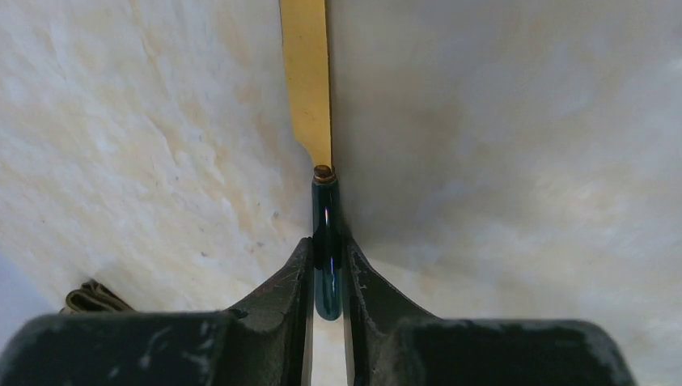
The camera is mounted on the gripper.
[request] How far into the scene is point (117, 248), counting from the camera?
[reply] About 10.7 in.
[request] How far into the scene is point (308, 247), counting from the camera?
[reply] About 5.0 in.
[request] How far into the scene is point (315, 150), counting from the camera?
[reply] About 4.8 in.
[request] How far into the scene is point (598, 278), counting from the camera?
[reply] About 4.3 in.
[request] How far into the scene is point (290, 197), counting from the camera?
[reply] About 5.8 in.
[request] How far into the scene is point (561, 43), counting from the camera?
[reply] About 3.0 in.
